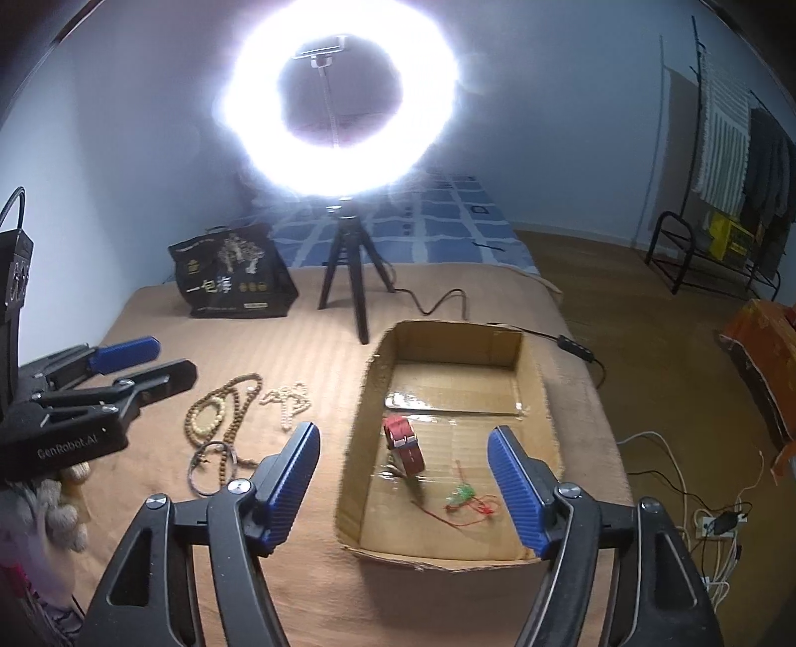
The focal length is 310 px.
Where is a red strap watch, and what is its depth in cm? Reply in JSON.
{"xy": [406, 445], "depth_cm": 24.2}
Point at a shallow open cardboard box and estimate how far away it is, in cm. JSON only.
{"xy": [539, 392], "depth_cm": 28.3}
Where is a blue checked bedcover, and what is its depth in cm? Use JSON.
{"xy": [438, 224], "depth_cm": 80.4}
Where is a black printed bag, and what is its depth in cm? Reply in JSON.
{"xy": [231, 278], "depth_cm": 46.4}
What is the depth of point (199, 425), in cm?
32.7
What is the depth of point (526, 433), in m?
0.295
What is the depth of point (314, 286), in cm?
55.2
